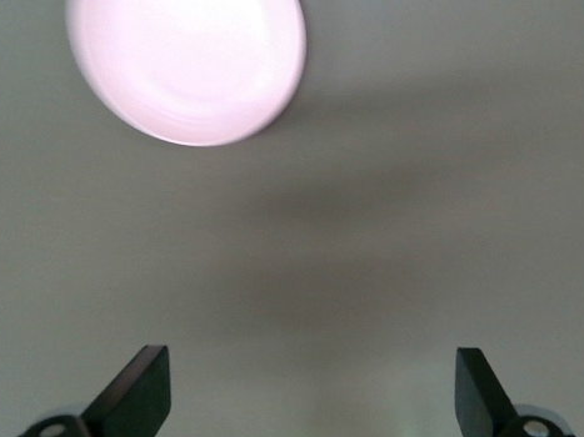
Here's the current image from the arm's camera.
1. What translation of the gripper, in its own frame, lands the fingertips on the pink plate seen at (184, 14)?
left by 0.133 m, up by 0.181 m and forward by 0.281 m
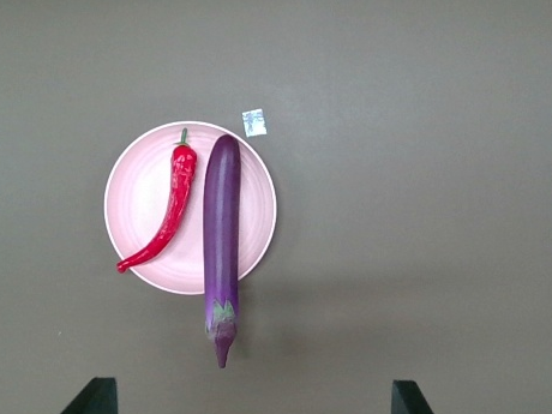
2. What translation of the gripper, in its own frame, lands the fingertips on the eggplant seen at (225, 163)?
left by 0.057 m, up by 0.086 m and forward by 0.354 m
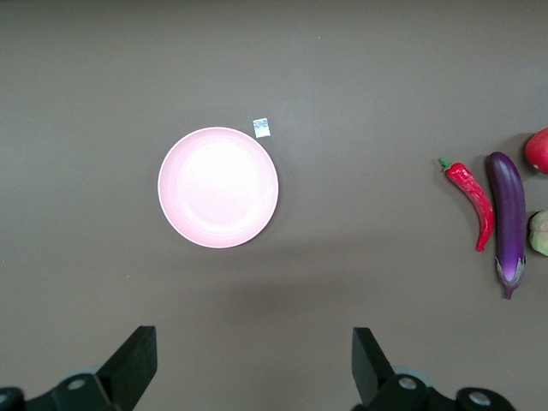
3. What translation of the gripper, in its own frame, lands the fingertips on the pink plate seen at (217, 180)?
left by 0.089 m, up by 0.076 m and forward by 0.403 m
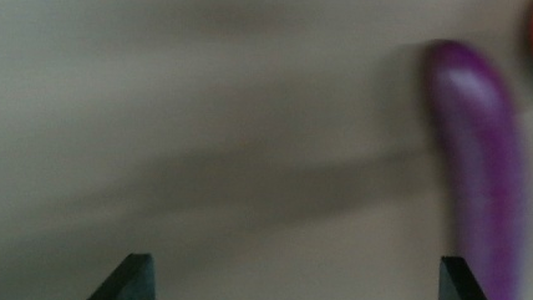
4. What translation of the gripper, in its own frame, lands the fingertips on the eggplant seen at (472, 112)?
right by 0.078 m, up by 0.043 m and forward by 0.068 m
